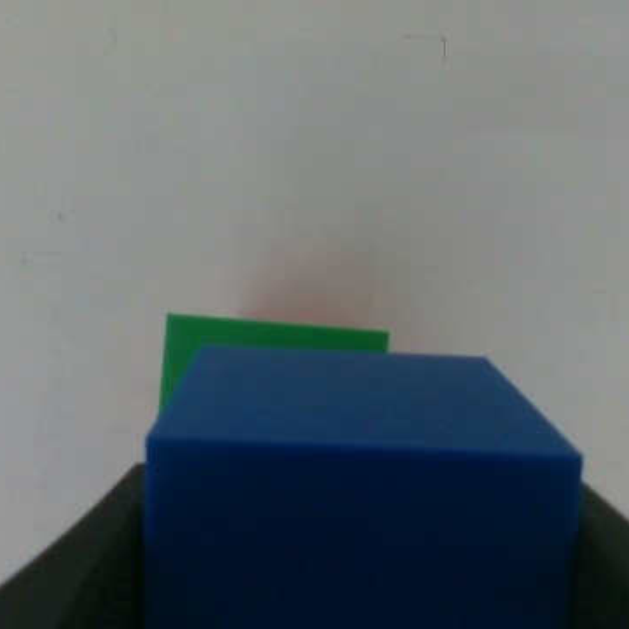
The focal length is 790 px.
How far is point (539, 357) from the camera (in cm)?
27.3
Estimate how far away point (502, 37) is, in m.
0.279
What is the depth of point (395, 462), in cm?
9.6
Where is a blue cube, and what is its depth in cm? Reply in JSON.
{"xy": [362, 495], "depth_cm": 9.6}
